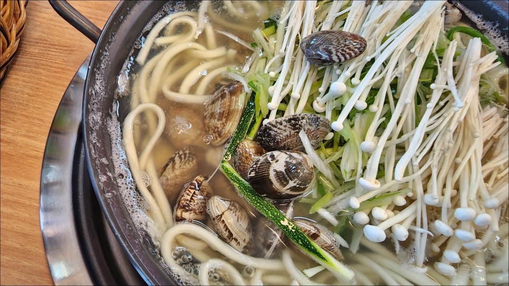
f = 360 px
The clam located at (x=291, y=130): how long? (in m) No need to be exact.
0.04
